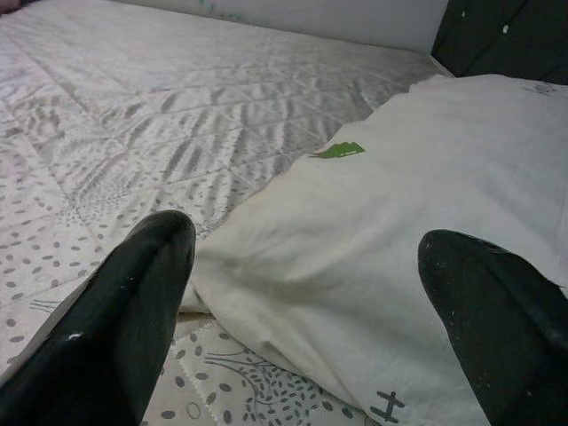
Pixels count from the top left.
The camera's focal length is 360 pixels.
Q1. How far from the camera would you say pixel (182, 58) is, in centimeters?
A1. 86.5 cm

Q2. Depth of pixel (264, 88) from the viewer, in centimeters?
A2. 78.2 cm

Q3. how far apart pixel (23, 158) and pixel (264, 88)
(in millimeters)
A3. 481 mm

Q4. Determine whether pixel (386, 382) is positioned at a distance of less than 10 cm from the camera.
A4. nope

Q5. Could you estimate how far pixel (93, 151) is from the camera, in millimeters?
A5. 485 mm

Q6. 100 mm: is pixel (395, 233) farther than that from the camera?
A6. yep

